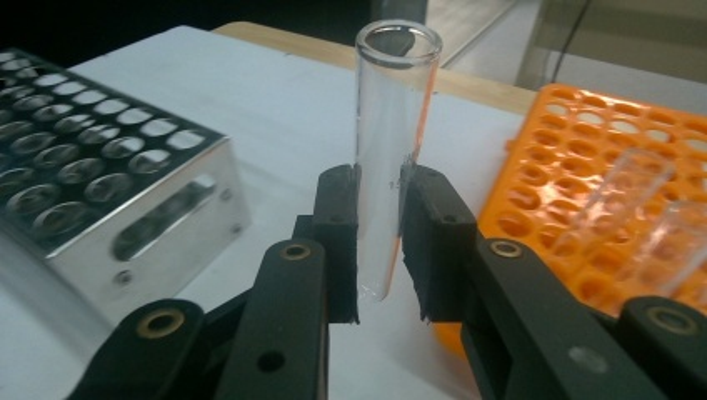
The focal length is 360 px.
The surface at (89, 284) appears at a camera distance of 16.5 cm.
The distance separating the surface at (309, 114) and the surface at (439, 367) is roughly 25.7 cm.
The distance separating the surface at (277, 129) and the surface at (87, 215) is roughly 19.8 cm.
